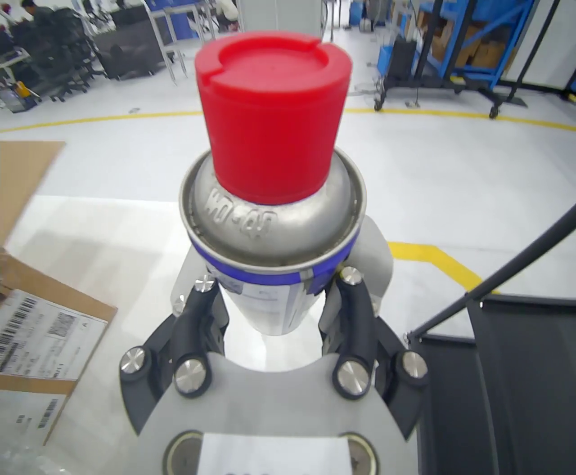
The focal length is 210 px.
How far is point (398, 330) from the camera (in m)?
0.784
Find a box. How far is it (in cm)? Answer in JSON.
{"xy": [52, 327], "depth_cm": 20.4}
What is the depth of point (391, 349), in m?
0.074
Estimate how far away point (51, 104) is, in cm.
293.3
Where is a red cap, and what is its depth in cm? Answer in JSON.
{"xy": [272, 93], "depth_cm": 4.1}
